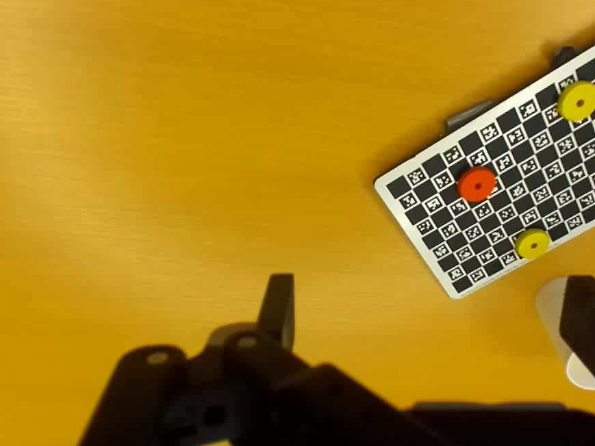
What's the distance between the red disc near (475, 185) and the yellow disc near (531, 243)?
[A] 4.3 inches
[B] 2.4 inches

[A] 4.3 inches

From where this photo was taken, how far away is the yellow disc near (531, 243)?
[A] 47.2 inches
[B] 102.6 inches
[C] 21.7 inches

[C] 21.7 inches

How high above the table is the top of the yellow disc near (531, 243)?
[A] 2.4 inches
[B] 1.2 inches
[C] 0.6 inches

[C] 0.6 inches

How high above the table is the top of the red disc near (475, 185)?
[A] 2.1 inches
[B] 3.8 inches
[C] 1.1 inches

[C] 1.1 inches

